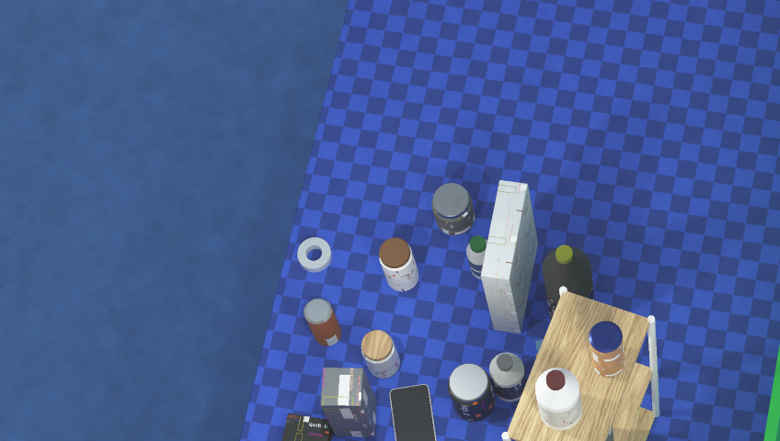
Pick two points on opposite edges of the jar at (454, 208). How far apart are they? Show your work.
Physical size ≈ 7.3 cm
Edge pixels: (434, 213), (472, 204)
Apparent size = sqrt((472 - 434)^2 + (213 - 204)^2) = 39 px
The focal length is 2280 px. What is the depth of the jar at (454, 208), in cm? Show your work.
Depth = focal length * physical size / apparent size = 2280 * 7.3 / 39 = 426.8 cm
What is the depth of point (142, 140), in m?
5.487
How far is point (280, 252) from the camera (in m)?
5.332
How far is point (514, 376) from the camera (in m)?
4.162
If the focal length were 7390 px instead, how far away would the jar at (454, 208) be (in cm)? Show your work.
Depth = focal length * physical size / apparent size = 7390 * 7.3 / 39 = 1383.3 cm
